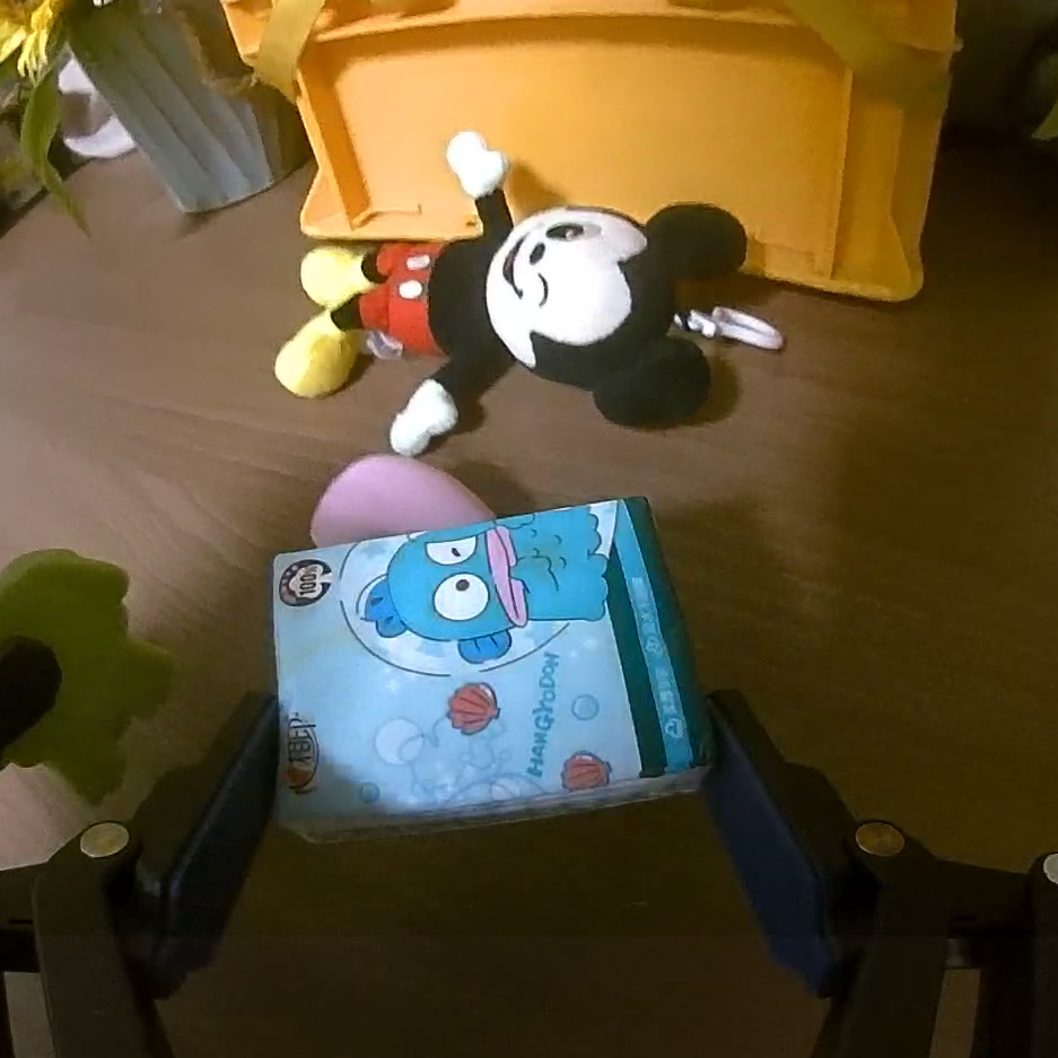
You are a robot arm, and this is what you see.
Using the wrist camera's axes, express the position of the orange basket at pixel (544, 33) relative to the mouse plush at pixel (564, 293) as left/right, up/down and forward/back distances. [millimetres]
Left: 3 millimeters, up: 103 millimeters, forward: 2 millimeters
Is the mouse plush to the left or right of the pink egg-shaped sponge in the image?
Right
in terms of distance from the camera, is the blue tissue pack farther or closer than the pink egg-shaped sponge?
Closer
